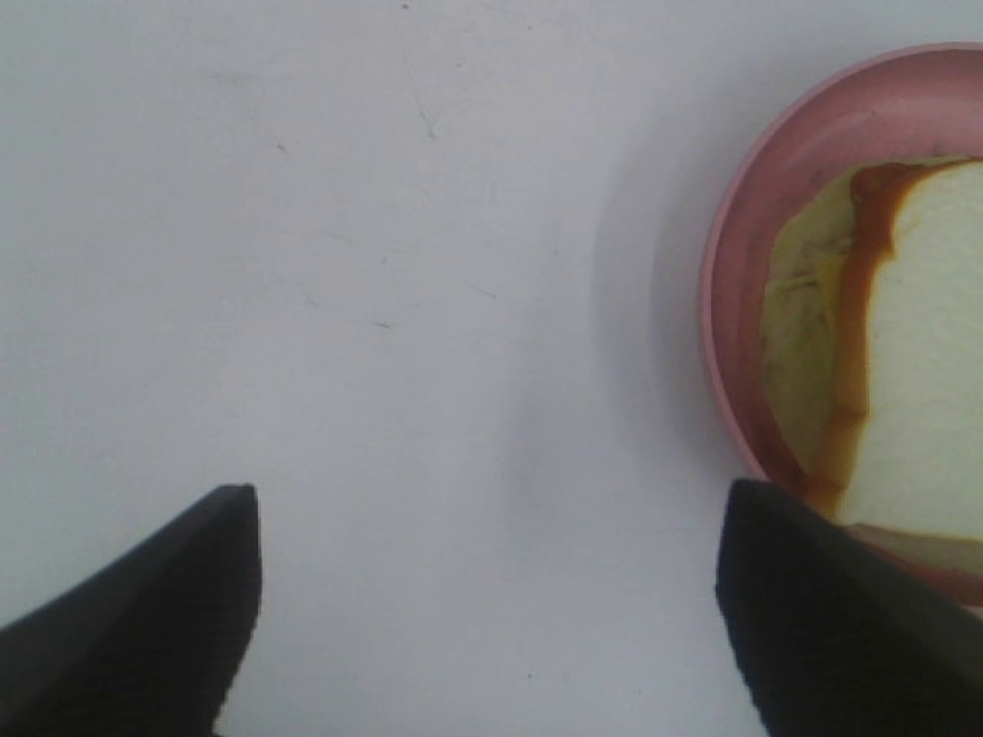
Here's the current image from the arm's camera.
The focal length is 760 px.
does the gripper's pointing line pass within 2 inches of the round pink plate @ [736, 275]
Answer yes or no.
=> No.
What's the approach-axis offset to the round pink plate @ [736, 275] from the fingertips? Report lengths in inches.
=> 7.4 inches.
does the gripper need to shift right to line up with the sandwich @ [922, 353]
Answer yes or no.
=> Yes.
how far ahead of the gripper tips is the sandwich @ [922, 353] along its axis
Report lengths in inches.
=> 5.5 inches.
